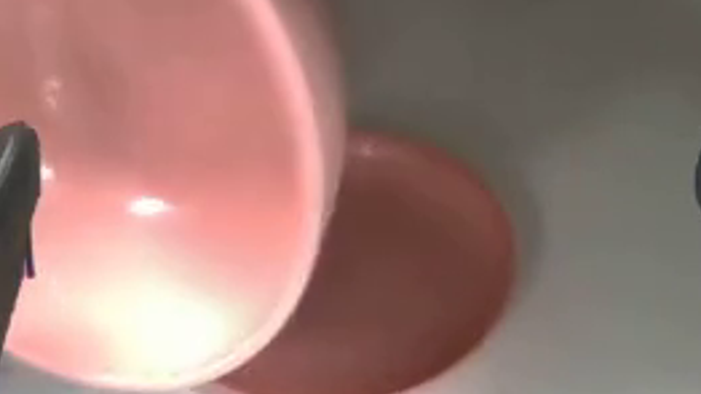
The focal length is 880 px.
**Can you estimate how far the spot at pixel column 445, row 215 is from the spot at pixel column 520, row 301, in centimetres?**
5.8 cm.

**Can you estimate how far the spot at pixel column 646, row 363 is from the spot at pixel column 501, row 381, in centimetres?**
6.7 cm.

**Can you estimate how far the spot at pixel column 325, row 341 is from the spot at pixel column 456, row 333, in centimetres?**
6.1 cm.

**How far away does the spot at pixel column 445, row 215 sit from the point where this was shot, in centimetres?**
46.0 cm.

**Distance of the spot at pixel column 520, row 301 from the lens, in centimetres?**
43.8 cm.

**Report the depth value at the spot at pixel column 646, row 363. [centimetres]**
41.1 cm.

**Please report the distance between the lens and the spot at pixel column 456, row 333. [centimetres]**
41.5 cm.

